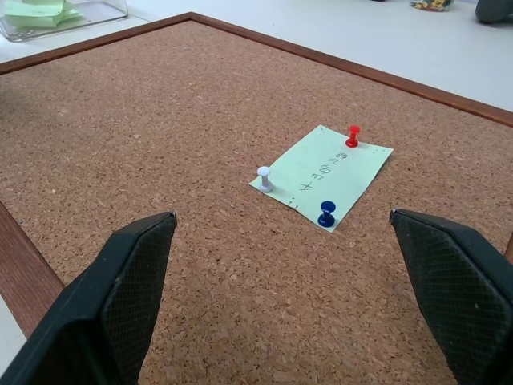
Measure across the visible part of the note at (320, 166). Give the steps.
Actual span ≈ 5.1 cm
Edges: (289, 148), (363, 192)
Apparent span = √((363 - 289)² + (192 - 148)²) = 86 px
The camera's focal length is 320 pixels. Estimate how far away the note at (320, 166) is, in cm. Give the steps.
Depth = focal length · actual span / apparent span = 320 · 5.1 / 86 = 19.0 cm
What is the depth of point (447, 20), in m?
0.43
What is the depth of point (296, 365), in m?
0.11
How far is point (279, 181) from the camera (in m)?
0.17
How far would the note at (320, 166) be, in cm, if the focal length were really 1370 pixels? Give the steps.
Depth = focal length · actual span / apparent span = 1370 · 5.1 / 86 = 81.2 cm
